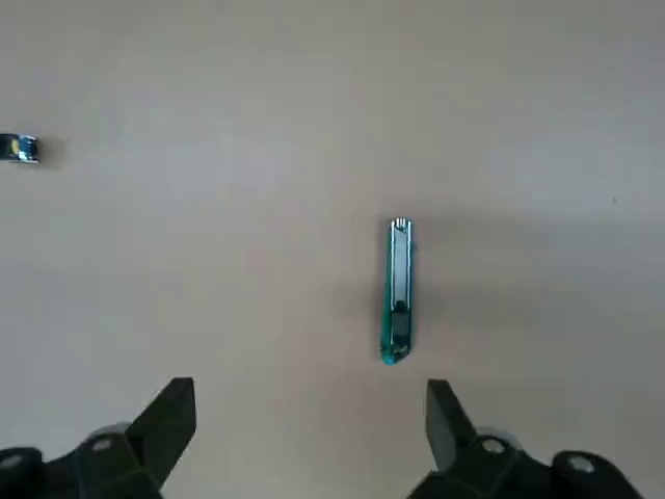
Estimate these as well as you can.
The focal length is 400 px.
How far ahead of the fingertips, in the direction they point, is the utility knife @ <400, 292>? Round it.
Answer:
Estimated 12 in.
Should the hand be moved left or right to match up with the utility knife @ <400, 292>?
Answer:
Looks like right.
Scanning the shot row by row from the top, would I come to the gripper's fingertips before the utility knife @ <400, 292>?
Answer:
No.
